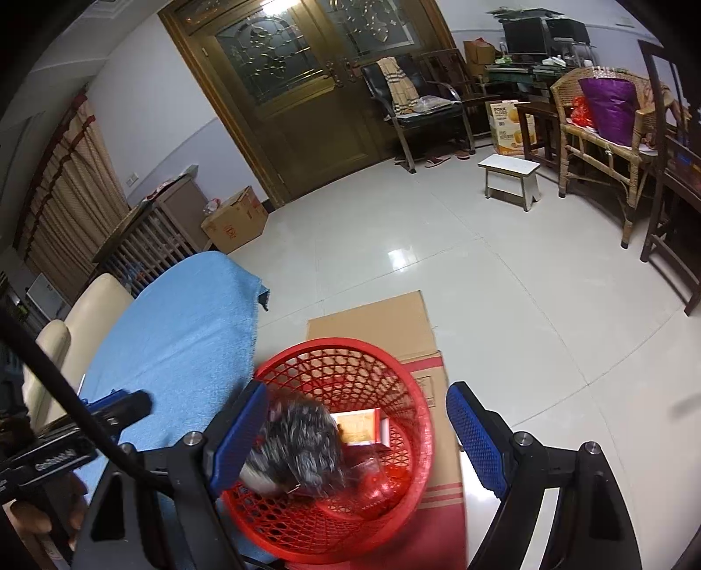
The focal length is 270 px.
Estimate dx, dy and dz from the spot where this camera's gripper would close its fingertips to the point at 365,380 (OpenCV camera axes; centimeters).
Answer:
(1.4, 5.2, 19.7)

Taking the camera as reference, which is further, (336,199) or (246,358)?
(336,199)

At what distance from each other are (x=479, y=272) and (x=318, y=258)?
924 mm

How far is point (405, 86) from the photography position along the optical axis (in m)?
1.666

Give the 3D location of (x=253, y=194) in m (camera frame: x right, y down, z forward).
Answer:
(-0.962, -1.091, 2.298)

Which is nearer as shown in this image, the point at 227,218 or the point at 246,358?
the point at 246,358

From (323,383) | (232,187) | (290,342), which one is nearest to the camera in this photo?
(323,383)

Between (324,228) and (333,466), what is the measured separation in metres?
1.746

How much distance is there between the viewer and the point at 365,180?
2.146m

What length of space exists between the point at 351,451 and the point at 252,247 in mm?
2123

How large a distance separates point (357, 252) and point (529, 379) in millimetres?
1076

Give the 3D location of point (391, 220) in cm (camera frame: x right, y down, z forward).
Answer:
(23.0, -52.4, 154.9)

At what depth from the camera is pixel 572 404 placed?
56.1 centimetres

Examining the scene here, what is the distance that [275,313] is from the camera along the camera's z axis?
1389mm

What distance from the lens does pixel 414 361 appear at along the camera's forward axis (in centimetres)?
39.9

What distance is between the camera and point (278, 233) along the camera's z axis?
208.3cm

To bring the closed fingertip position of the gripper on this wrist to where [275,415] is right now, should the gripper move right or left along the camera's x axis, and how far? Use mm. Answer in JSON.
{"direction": "left", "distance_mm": 83}

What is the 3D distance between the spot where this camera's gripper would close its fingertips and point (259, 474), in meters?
0.189

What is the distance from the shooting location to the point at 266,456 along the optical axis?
23.3 centimetres

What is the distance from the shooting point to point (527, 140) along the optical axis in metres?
1.198

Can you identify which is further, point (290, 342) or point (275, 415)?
point (290, 342)

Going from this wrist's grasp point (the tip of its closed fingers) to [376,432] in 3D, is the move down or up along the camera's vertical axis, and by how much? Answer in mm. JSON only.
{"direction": "down", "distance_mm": 113}

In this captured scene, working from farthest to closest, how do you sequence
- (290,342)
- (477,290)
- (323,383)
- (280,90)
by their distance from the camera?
(280,90), (290,342), (477,290), (323,383)

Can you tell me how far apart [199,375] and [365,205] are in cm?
173.1

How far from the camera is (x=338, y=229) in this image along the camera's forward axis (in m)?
1.723

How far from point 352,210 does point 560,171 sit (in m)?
1.432

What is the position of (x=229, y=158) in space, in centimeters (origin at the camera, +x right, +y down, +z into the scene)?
(-116.3, -141.4, 206.1)
